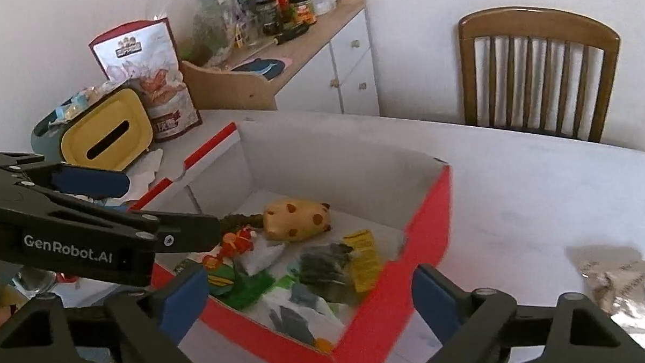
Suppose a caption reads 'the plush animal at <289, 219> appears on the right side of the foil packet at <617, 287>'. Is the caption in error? yes
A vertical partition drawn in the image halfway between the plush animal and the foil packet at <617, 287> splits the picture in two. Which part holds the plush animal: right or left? left
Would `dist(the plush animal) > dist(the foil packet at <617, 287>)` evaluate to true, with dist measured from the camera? yes
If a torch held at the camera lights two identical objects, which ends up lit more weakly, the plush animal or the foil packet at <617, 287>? the plush animal
